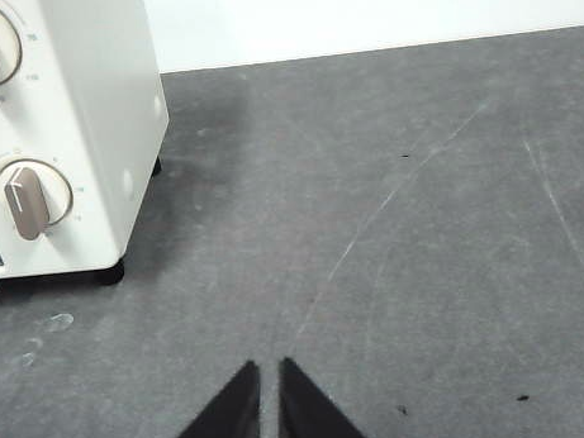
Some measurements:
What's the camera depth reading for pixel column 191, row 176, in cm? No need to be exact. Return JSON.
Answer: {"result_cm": 46}
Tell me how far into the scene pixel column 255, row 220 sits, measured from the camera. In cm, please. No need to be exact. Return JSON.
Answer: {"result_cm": 39}
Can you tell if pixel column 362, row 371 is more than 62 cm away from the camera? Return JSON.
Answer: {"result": false}
